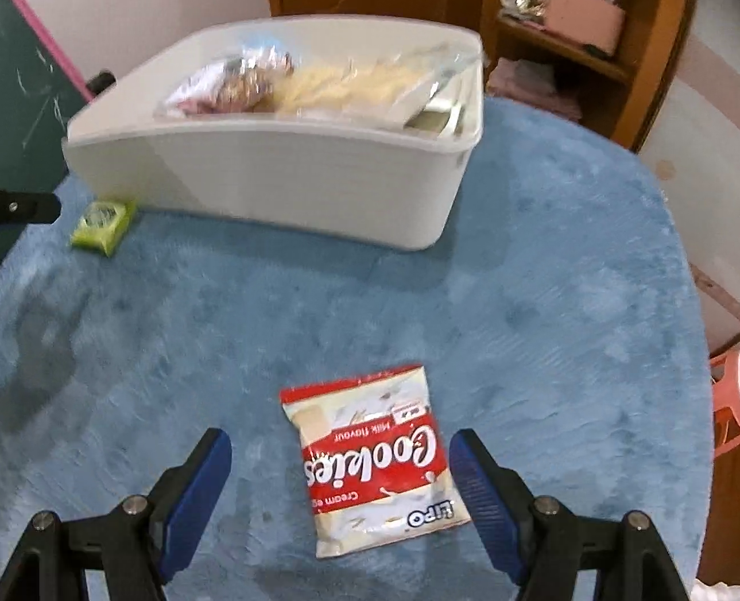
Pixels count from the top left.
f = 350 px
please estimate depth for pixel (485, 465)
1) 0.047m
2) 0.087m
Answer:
2
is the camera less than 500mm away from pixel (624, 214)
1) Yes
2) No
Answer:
1
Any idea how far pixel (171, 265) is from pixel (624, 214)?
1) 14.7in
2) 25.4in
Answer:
1
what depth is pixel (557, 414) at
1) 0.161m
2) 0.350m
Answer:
1
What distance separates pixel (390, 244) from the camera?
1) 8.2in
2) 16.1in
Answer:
1
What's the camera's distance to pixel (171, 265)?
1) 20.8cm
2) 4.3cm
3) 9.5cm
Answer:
1
